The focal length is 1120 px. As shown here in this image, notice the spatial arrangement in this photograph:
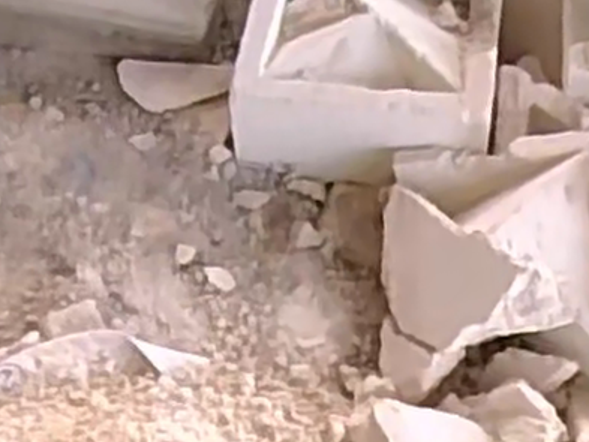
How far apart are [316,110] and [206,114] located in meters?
0.122

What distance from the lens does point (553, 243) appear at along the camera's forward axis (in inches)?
30.89

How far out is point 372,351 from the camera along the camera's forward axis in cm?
82.2

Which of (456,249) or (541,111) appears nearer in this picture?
(456,249)

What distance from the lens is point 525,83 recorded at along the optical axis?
90.7 cm

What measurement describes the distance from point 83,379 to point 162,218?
0.563 ft

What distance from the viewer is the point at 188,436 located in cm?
70.0

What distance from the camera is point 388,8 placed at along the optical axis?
35.01 inches

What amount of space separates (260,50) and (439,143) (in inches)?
6.28

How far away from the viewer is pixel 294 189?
907 millimetres

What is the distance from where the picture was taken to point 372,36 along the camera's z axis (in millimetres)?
882

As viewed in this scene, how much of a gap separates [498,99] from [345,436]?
31.9 centimetres

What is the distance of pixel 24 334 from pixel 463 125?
0.353 m

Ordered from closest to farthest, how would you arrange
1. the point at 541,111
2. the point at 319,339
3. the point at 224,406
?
the point at 224,406, the point at 319,339, the point at 541,111

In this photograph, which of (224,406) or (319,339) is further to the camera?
(319,339)

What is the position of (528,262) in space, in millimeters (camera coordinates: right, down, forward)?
(158, 29, 765)

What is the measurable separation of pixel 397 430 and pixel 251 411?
0.317ft

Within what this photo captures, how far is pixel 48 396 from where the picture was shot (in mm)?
727

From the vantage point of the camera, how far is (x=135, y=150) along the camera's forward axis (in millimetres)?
910

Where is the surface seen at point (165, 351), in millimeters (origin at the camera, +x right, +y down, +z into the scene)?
(-89, 91, 769)

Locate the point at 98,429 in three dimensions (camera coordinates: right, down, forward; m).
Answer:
(-0.124, 0.131, 0.694)

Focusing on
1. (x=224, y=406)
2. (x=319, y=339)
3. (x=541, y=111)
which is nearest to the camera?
(x=224, y=406)
